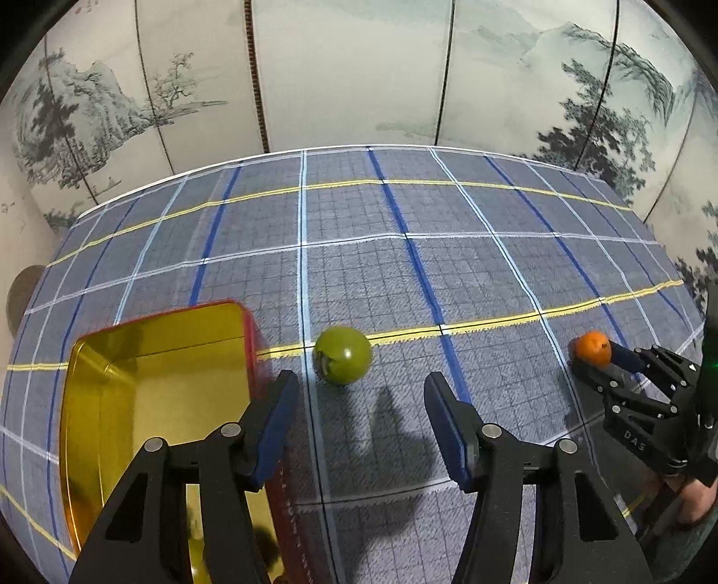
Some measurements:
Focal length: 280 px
Depth to the open gold-lined toffee tin at <162, 319>, please.
=> 154 mm.
What's the camera's distance to the green round fruit at <343, 362>?
=> 159 mm.
Where along the depth axis is the point at <589, 362>, counting from the camera?
=> 162 mm.
please estimate depth for the painted folding screen at <359, 77>
=> 523 mm.
Give me the range from the camera to the point at <495, 449>.
=> 66 mm.
